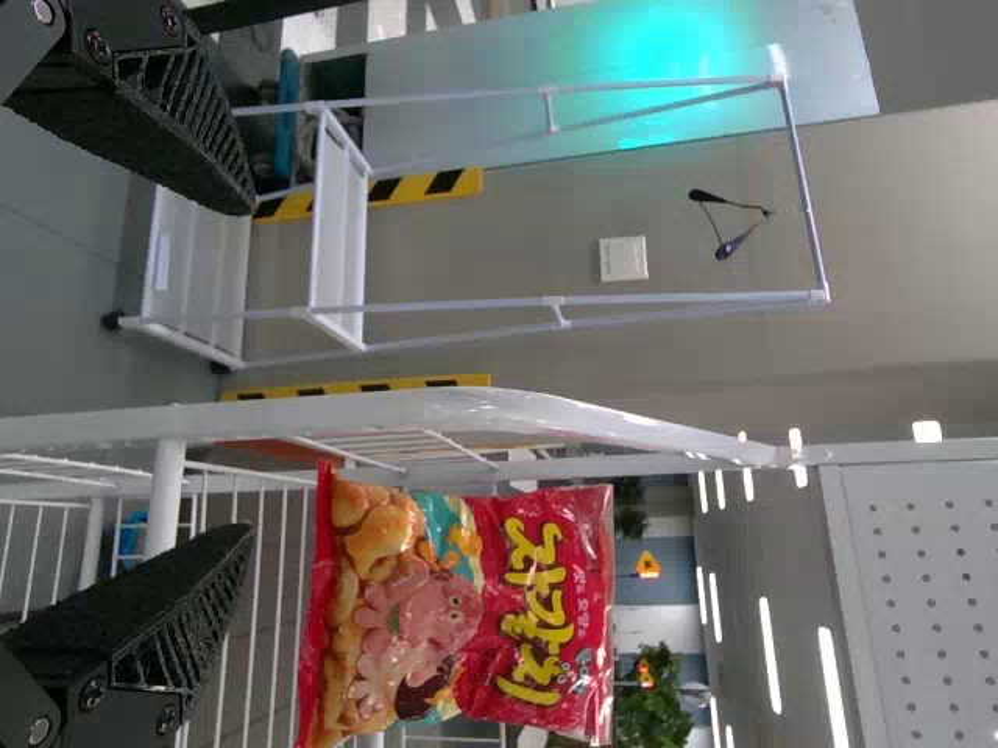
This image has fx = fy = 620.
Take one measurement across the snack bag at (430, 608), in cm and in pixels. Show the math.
Physical size ≈ 20.3 cm
Endpoints: (310, 606), (608, 612)
Apparent size = √((608 - 310)² + (612 - 606)²) = 298 px
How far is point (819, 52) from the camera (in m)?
1.687
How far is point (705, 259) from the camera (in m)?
1.560
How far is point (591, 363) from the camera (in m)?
1.546
